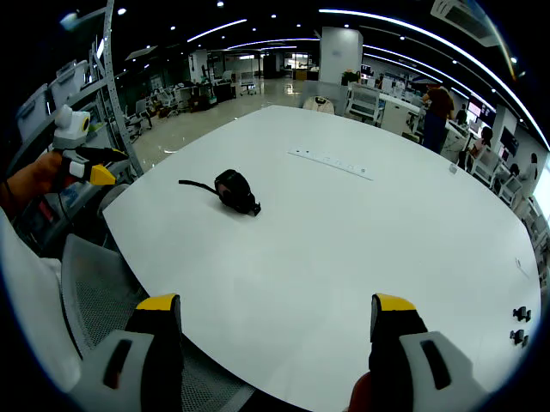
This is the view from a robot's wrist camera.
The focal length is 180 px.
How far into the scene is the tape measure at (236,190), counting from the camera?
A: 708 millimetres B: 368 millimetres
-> B
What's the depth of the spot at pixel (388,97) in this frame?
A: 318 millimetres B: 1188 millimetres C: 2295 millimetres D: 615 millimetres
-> C
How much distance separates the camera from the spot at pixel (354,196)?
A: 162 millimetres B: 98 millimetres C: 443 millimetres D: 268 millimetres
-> C
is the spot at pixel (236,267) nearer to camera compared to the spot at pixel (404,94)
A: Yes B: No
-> A
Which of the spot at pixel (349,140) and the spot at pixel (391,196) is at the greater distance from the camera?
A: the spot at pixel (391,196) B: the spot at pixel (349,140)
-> B
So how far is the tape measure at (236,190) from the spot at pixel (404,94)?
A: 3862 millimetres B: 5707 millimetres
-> B
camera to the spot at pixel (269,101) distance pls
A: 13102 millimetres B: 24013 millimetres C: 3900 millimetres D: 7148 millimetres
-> C
